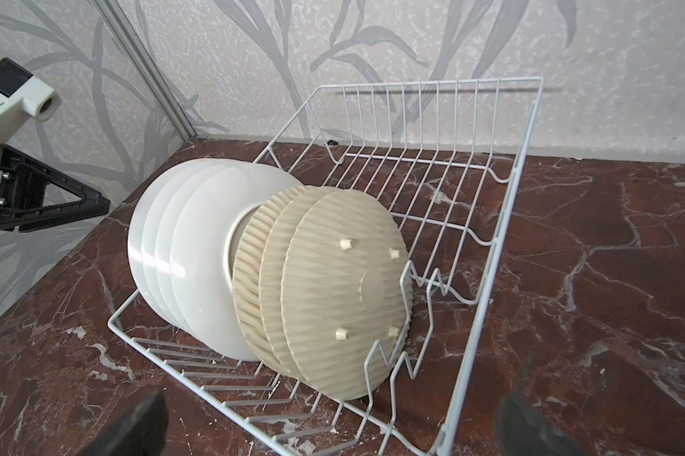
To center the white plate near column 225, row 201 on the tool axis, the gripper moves 0.100 metres left and 0.040 metres down.
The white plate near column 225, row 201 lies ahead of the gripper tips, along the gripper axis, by 0.228 metres.
